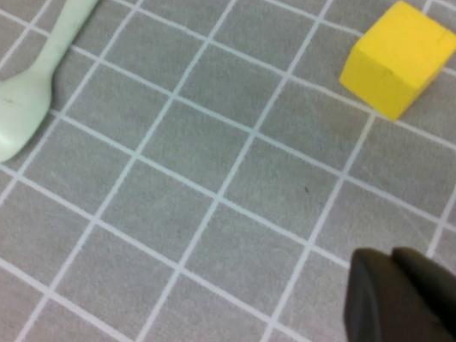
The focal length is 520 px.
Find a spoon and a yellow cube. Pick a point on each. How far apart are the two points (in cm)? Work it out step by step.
Spoon: pixel (15, 110), depth ~ 26.8 cm
Yellow cube: pixel (401, 54), depth ~ 24.0 cm
Gap across the image ~ 18.8 cm
Depth gap = 26.8 - 24.0 = 2.8 cm
Distance = sqrt(gap across the image**2 + depth gap**2) = sqrt(18.8**2 + 2.8**2) = 19.0 cm
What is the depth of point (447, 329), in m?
0.082
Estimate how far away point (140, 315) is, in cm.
24.1
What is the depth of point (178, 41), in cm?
29.4
